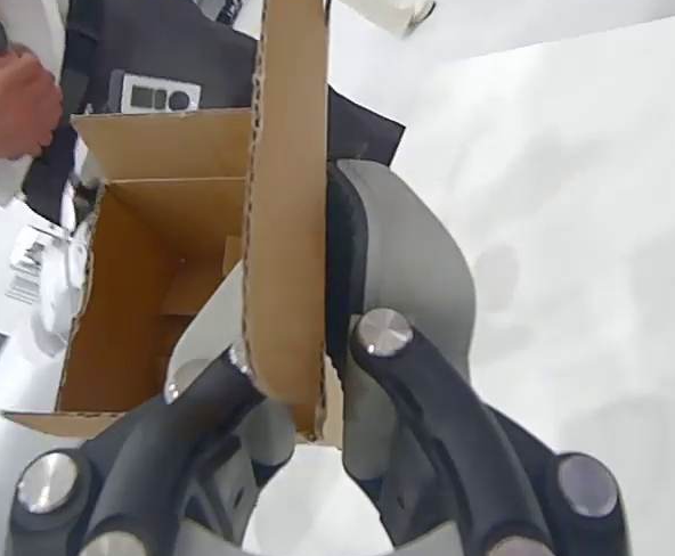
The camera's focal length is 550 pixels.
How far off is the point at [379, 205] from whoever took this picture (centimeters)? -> 10.6 cm
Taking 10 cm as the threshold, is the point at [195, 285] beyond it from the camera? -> yes
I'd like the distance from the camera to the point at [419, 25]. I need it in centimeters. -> 206.2 cm
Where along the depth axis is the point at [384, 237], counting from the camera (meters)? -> 0.102 m
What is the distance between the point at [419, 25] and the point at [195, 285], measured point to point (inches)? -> 84.0 in
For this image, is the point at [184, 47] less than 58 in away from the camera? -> yes
